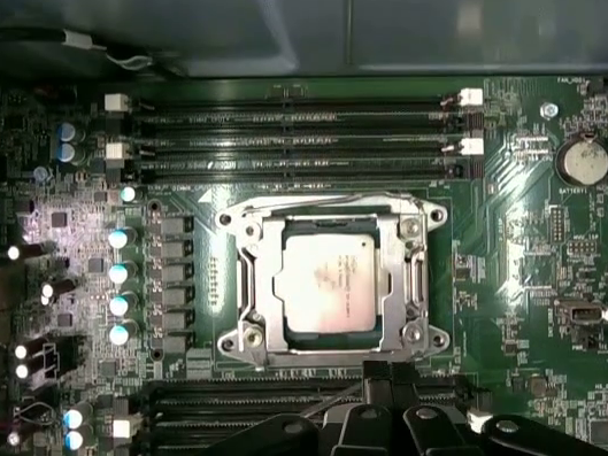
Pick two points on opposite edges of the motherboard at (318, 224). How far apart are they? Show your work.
Actual span ≈ 14.4 cm
Endpoints: (318, 78), (318, 403)
Span in the image = 403 − 78 = 325 px
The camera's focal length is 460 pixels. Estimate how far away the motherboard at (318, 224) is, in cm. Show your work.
Distance = focal length × actual span / span in the image = 460 × 14.4 / 325 = 20.4 cm
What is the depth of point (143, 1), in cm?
13.6
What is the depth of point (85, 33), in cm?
16.0
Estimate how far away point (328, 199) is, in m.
0.201
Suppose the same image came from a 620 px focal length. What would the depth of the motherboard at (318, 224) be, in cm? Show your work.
Distance = focal length × actual span / span in the image = 620 × 14.4 / 325 = 27.5 cm
